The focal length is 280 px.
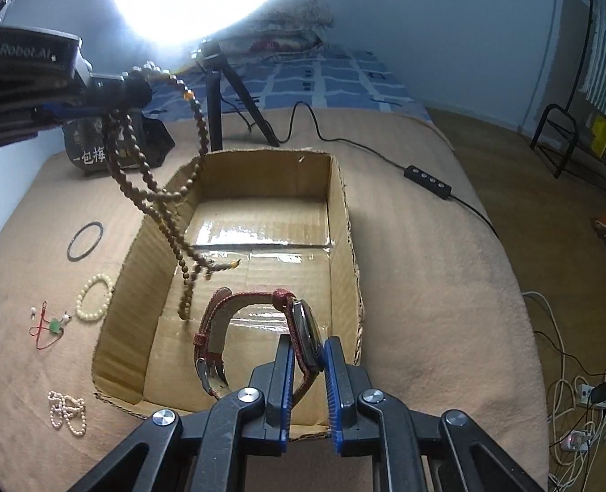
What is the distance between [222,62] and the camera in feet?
0.984

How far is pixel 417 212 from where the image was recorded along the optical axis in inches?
12.32

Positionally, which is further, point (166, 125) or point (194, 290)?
point (166, 125)

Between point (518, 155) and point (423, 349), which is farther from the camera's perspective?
point (518, 155)

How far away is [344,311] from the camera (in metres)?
0.191

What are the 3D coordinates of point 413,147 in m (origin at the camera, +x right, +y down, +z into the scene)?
(0.187, -0.172, 0.424)

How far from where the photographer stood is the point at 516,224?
79.0cm

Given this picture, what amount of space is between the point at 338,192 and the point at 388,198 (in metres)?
0.109

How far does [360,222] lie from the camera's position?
0.991ft

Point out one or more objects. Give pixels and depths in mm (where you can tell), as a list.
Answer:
- tan blanket (436, 273): 255 mm
- cream bead bracelet (94, 302)
- green stone (55, 326)
- cardboard box (337, 210)
- red-strapped watch (298, 331): 110 mm
- dark ring bangle (84, 241)

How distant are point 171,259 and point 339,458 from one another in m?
0.234

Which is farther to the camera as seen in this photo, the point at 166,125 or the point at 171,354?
the point at 166,125

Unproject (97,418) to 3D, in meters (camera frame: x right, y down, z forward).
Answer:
(-0.190, 0.151, 0.160)

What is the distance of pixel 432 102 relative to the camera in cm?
143.3

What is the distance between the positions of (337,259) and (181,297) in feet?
0.483

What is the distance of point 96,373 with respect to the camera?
131mm

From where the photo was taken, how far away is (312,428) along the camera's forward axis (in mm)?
154

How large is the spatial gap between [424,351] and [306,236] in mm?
158
